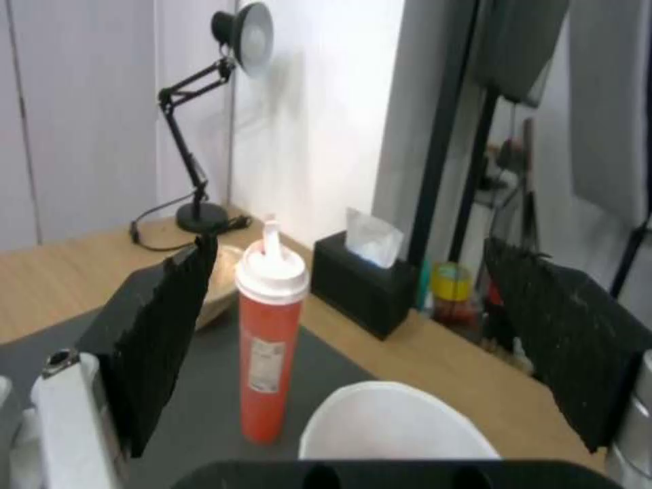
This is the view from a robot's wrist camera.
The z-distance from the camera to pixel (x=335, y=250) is 0.725 m.
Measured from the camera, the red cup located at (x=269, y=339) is 0.384 m away.
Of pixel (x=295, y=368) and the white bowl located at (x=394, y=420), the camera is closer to the white bowl located at (x=394, y=420).
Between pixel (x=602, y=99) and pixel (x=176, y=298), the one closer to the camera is pixel (x=176, y=298).
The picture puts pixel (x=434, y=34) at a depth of 0.837 m.
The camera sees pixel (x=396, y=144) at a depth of 0.838 m.
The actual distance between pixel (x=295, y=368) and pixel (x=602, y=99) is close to 1.449 m.
